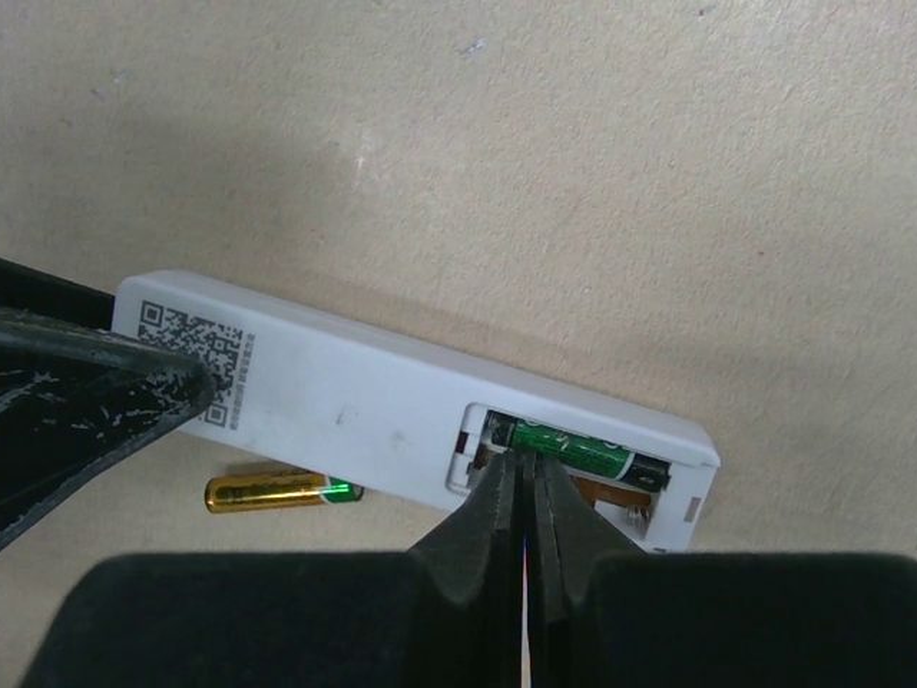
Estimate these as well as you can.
the gold battery at (293, 488) forward separation from fingertips along the tool axis: 0.006 m
required lateral move for the gold battery at (293, 488): left
